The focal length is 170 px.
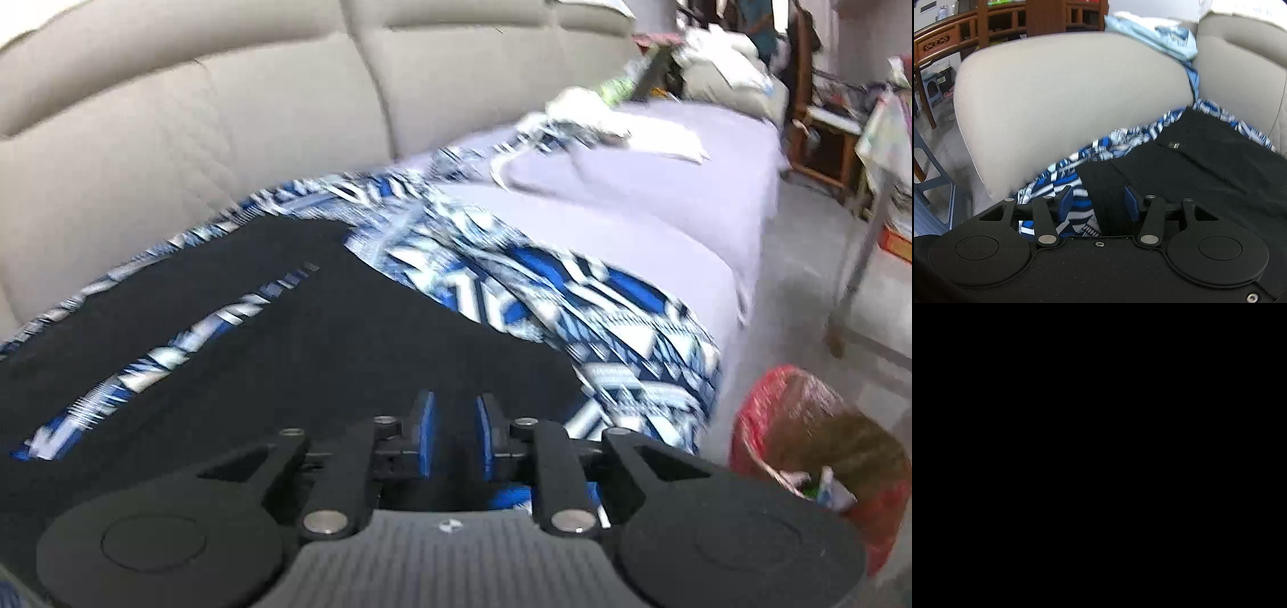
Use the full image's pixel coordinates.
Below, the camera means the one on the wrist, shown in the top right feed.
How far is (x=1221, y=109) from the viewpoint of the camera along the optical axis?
1.318 feet

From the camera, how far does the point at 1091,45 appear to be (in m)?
0.293

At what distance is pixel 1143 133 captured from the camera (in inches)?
11.88

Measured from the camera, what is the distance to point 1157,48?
391mm

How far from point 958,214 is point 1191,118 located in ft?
2.300

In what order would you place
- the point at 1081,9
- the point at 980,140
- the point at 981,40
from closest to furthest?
1. the point at 980,140
2. the point at 981,40
3. the point at 1081,9

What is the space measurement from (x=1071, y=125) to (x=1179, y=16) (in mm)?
878

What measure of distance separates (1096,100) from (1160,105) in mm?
161

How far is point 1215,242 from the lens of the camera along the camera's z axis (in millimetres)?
50

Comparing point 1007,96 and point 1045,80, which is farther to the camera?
point 1045,80

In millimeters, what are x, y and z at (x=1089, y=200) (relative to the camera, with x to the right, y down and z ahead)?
(-11, 59, 188)

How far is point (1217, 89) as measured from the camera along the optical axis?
15.54 inches

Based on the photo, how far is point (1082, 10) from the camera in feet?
2.702

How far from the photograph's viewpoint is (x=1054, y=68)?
0.768 ft

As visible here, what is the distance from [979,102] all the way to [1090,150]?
16.6cm

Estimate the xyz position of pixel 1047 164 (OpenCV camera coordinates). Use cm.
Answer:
(-6.7, 2.1, 21.7)

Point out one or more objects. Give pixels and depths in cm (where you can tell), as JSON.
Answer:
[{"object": "metal clasp", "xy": [1173, 145]}, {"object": "blue-and-white patterned cloth", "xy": [1077, 163], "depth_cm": 23.2}]

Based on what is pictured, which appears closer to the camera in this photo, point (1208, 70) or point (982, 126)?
point (982, 126)
